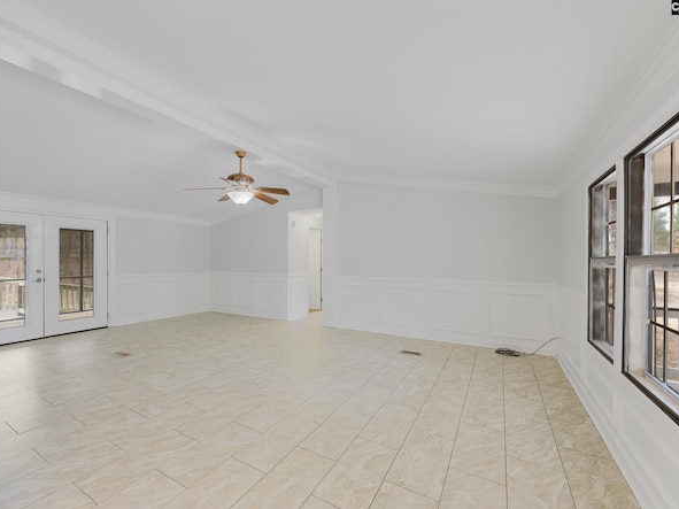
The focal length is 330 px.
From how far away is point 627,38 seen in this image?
163cm

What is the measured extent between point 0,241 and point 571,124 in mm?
7126

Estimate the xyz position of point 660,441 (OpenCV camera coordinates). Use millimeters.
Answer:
(1581, 925, 1681)

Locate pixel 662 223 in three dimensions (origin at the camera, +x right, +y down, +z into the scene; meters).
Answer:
(1.87, -0.18, 1.98)

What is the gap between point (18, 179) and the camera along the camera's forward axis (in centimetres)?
434

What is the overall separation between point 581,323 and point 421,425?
195 cm

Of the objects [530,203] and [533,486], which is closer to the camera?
[533,486]

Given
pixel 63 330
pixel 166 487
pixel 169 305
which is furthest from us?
pixel 169 305

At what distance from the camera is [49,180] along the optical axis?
14.8 feet

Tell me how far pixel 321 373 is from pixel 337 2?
3336mm

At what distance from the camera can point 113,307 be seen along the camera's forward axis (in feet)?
19.8

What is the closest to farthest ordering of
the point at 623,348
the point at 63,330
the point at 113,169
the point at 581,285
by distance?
the point at 623,348 → the point at 581,285 → the point at 113,169 → the point at 63,330

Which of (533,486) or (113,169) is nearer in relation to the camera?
(533,486)

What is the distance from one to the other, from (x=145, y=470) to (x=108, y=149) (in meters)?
3.61

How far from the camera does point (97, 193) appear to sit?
525 centimetres

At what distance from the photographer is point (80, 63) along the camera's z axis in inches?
87.7

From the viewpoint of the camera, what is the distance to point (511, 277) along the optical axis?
4896mm

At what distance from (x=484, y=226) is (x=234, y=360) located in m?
4.02

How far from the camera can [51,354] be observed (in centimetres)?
428

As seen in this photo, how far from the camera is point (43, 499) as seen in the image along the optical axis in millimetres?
1746

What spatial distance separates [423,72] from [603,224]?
223cm

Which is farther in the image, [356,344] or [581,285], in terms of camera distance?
[356,344]

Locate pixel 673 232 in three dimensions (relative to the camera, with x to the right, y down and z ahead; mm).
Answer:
(1811, -119, 1849)
